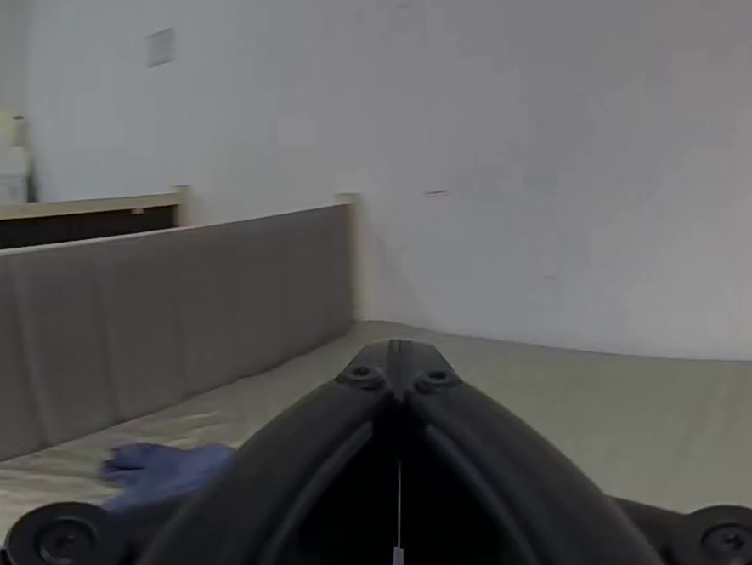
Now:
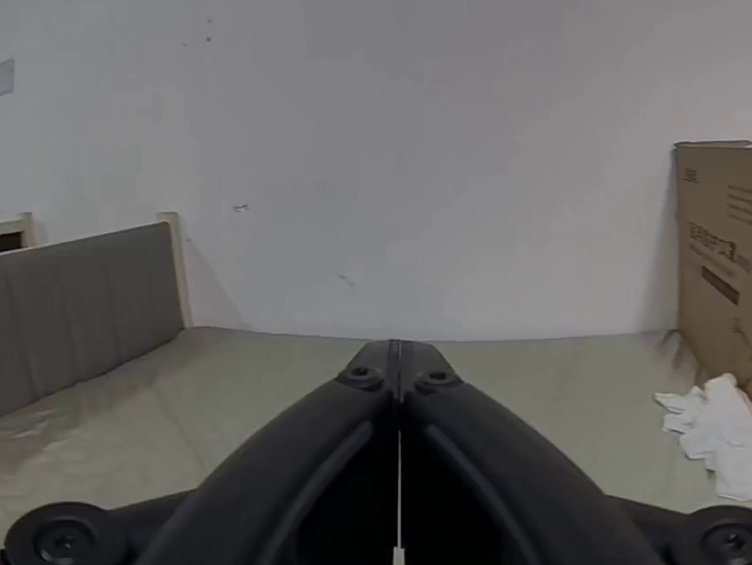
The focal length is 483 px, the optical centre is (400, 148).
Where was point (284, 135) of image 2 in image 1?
[493, 114]
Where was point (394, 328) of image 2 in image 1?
[602, 339]
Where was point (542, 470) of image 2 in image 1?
on the gripper
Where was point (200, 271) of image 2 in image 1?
[381, 261]
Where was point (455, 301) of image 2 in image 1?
[675, 313]
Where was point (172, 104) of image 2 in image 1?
[358, 75]
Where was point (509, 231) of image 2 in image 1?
[743, 235]
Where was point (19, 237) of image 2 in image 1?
[172, 212]
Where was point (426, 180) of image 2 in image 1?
[658, 173]
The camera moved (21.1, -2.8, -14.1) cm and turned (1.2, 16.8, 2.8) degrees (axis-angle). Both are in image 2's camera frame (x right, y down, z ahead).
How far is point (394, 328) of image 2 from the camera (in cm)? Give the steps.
Same point in image 1: (602, 339)
Lens distortion: too large to triangulate
Depth ≈ 132.8 cm
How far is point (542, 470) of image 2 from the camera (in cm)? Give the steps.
Same point in image 1: it moves with the camera, so can't triangulate
Depth ≈ 6.1 cm
